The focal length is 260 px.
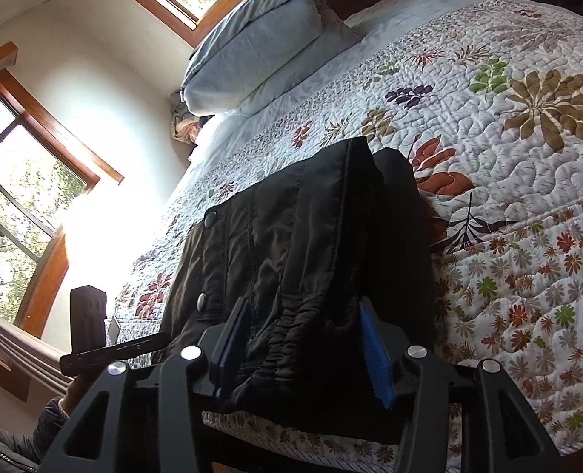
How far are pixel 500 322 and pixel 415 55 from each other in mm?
509

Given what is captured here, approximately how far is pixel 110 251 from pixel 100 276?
0.626 ft

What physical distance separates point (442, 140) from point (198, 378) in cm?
28.6

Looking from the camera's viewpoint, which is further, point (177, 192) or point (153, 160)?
point (153, 160)

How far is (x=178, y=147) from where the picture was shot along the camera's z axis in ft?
7.031

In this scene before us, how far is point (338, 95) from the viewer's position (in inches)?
22.27

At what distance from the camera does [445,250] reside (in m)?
0.173

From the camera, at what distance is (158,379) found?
6.4cm

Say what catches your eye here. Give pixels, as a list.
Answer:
- pants [302,243]

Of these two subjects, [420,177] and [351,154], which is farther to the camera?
[420,177]

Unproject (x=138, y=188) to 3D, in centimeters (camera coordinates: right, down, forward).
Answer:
(-119.4, -37.0, 176.0)

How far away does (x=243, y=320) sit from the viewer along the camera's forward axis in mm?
98

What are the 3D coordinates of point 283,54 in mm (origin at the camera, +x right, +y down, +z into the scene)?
(-38, -709, 832)

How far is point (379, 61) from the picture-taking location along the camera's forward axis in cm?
50.6

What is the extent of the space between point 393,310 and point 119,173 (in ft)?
6.925

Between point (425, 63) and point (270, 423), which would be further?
point (425, 63)

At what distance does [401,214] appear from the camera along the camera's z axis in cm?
16.7

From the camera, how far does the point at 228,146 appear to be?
1.071m
